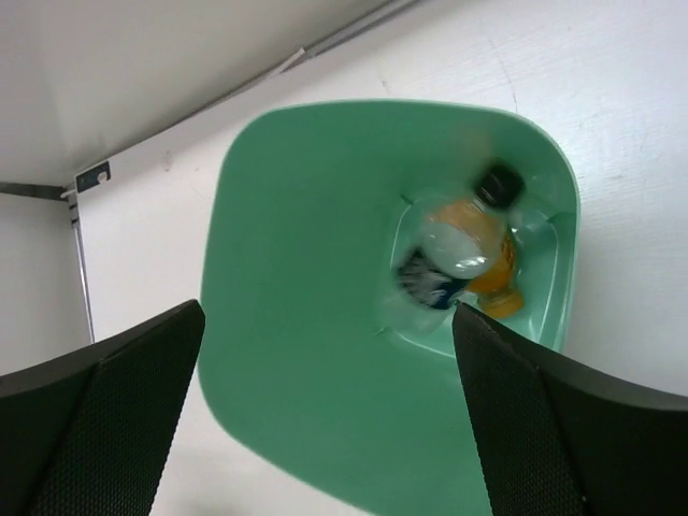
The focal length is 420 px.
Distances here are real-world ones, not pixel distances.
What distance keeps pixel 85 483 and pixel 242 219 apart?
0.700 feet

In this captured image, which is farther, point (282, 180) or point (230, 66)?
point (230, 66)

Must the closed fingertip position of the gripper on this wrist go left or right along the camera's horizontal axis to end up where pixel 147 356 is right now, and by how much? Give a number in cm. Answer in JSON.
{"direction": "left", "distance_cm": 4.6}

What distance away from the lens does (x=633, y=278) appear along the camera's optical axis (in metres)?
0.366

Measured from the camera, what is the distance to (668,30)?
35.0 cm

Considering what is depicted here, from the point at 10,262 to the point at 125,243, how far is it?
0.787 feet

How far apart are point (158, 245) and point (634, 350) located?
654 millimetres

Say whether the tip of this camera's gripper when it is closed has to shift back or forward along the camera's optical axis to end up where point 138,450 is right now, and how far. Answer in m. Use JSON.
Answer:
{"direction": "back", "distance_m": 0.043}

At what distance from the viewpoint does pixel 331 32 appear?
51.8cm

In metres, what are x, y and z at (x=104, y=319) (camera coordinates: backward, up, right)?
(-0.770, -0.102, -0.442)

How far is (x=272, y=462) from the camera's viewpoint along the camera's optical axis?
24.4 centimetres

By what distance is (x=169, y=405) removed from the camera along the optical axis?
0.408 feet

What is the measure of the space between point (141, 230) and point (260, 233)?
1.633ft

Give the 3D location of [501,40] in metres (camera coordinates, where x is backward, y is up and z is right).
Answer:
(-0.416, 0.224, 0.157)

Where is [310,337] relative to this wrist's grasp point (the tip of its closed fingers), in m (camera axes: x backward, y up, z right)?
(-0.210, -0.045, -0.023)

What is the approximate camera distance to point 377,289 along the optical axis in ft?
1.520

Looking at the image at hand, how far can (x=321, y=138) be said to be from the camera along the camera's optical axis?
0.892 feet

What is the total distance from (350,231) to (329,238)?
0.034 meters

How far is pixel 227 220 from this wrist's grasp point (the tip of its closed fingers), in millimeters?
149

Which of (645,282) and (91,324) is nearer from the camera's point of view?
(645,282)

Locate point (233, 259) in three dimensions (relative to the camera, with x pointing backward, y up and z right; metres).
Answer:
(-0.286, 0.003, -0.075)

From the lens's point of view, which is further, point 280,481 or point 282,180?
point 280,481

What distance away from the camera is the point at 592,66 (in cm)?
37.7

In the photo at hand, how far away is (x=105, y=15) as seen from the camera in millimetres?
429

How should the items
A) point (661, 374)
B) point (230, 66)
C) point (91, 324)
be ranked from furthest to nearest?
point (91, 324), point (230, 66), point (661, 374)

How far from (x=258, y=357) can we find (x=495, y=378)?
22.4 centimetres

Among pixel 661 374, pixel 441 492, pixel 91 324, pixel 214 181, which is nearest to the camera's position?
pixel 441 492
